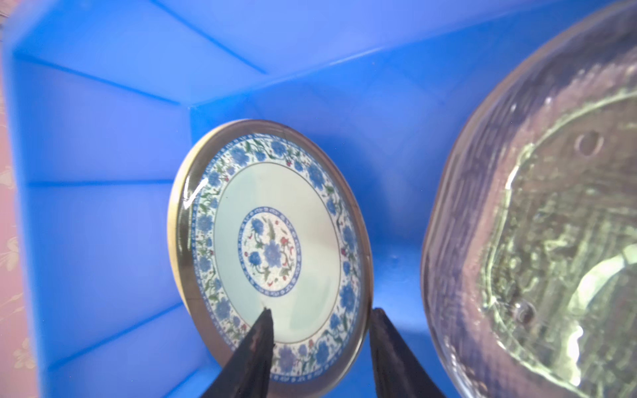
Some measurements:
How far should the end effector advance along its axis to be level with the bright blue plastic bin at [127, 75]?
0.097 meters.

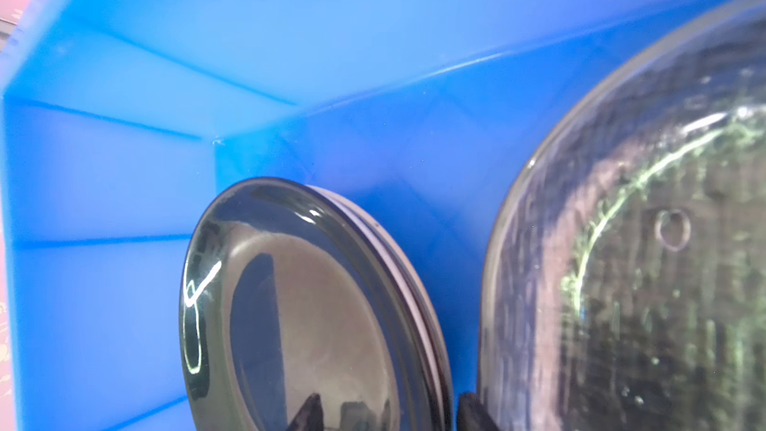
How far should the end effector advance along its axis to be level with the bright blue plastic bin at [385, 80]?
0.078 meters.

